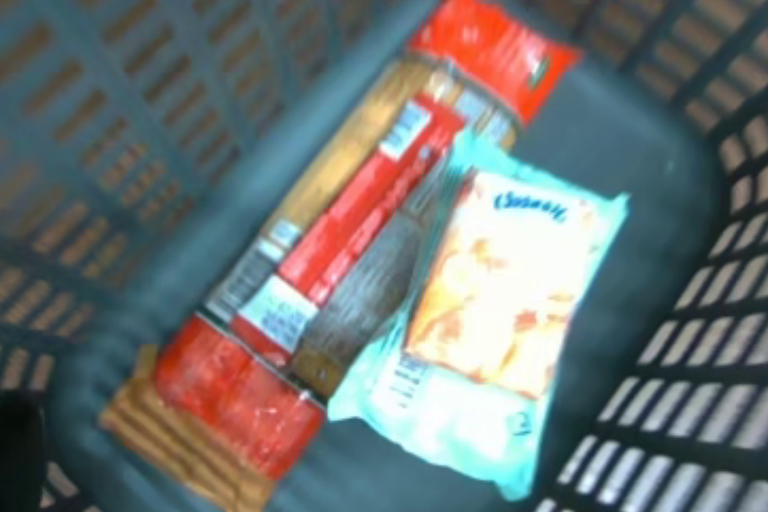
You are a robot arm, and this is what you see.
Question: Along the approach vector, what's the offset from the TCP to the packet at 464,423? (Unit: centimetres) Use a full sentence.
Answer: Depth-wise, along the approach, the packet at 464,423 lies in front of the fingers by 11.9 cm.

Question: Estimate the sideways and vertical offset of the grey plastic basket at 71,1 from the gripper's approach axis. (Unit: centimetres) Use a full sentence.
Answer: To center the grey plastic basket at 71,1 on the tool axis, the gripper moves 10.2 cm left and 3.0 cm up.

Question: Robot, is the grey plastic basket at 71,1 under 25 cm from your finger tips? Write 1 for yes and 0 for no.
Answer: 1

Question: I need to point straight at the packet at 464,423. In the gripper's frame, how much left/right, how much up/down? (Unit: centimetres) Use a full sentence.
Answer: The sideways and vertical offset from the gripper's axis to the packet at 464,423 is 2.5 cm right and 11.9 cm down.

